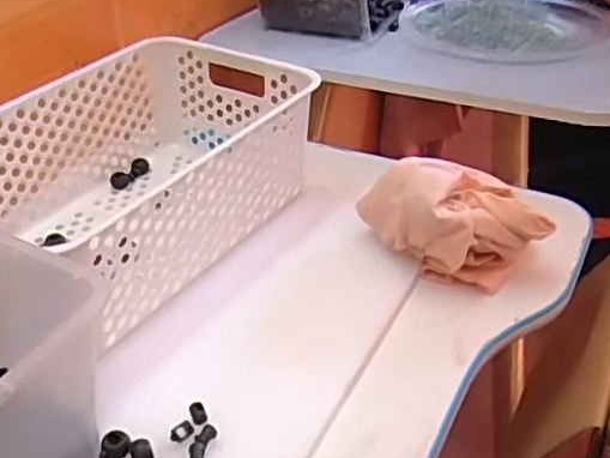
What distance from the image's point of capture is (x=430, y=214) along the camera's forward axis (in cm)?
53.4

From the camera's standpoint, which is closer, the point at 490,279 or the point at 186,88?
the point at 490,279

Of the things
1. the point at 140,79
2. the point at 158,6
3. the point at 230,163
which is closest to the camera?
the point at 230,163

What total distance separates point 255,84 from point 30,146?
0.210m

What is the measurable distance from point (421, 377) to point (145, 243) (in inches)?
8.37

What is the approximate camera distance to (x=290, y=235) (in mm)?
616

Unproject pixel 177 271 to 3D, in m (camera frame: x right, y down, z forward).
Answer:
(-0.099, 0.033, 0.553)

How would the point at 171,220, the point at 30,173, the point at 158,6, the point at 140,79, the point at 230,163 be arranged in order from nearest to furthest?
the point at 171,220
the point at 230,163
the point at 30,173
the point at 140,79
the point at 158,6

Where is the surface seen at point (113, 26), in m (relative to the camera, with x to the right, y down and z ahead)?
(-0.226, -0.238, 0.830)

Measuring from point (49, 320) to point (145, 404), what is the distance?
9.6 centimetres

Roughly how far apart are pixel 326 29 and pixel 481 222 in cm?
39.9

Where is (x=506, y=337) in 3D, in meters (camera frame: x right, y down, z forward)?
(0.147, 0.079, 0.526)

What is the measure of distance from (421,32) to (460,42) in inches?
2.38

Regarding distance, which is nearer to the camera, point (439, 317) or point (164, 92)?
point (439, 317)

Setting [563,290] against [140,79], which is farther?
[140,79]

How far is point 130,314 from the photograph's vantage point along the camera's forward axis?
1.650ft

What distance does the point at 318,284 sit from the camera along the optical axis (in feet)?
1.895

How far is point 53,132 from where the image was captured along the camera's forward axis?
0.631 metres

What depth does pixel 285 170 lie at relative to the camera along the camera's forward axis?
633 mm

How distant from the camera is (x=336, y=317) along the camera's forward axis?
1.821 feet

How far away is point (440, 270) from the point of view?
569mm

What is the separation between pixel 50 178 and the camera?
0.639 metres

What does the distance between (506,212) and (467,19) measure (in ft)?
1.133
